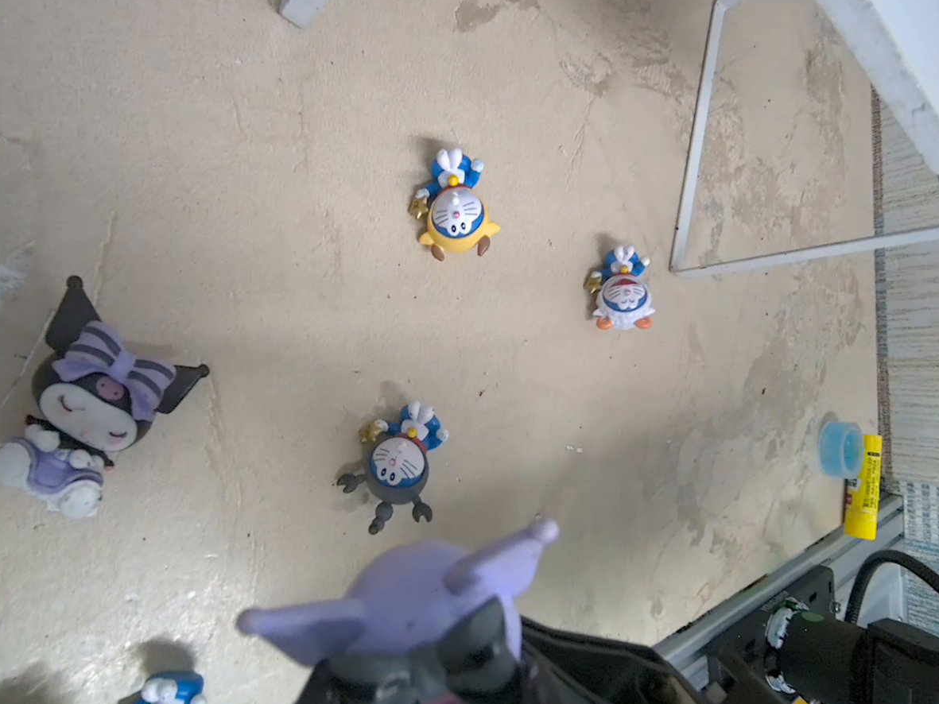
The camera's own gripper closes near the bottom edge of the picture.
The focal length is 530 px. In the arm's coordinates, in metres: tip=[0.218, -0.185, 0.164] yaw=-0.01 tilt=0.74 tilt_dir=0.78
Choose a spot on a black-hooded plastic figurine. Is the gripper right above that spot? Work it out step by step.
Black-hooded plastic figurine: at (101, 392)
Spot straight below the gripper: (239, 530)
Gap right in the picture ≈ -0.050 m
Gap up in the picture ≈ 0.052 m
Picture right, in the arm's axes = (cos(yaw), sin(yaw)) = (cos(-0.01), sin(-0.01)) = (1.000, -0.010)
Picture up, in the arm's axes = (-sin(yaw), cos(yaw)) = (0.010, 1.000)
Move = gap right * picture right + gap up * picture up = -0.050 * (1.000, -0.010) + 0.052 * (0.010, 1.000) = (-0.049, 0.052) m
Target = tip + move = (0.218, -0.185) + (-0.049, 0.052) = (0.169, -0.133) m
Distance to move = sqrt((-0.049)^2 + 0.052^2) = 0.071 m
Lined up (within 0.02 m)? 0.071 >= 0.02, so no
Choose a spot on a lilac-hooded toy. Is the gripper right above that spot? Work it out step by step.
Lilac-hooded toy: at (420, 636)
Spot straight below the gripper: (239, 530)
Gap right in the picture ≈ -0.006 m (measured parallel to the ground, though from here the point appears right of the landing spot)
Gap up in the picture ≈ 0.012 m (measured parallel to the ground, though from here the point appears below the landing spot)
Picture right, in the arm's axes = (cos(yaw), sin(yaw)) = (cos(-0.01), sin(-0.01)) = (1.000, -0.010)
Picture up, in the arm's axes = (-sin(yaw), cos(yaw)) = (0.010, 1.000)
Move = gap right * picture right + gap up * picture up = -0.006 * (1.000, -0.010) + 0.012 * (0.010, 1.000) = (-0.006, 0.012) m
Target = tip + move = (0.218, -0.185) + (-0.006, 0.012) = (0.212, -0.173) m
Distance to move = sqrt((-0.006)^2 + 0.012^2) = 0.013 m
Lined up (within 0.02 m)? 0.013 < 0.02, so yes
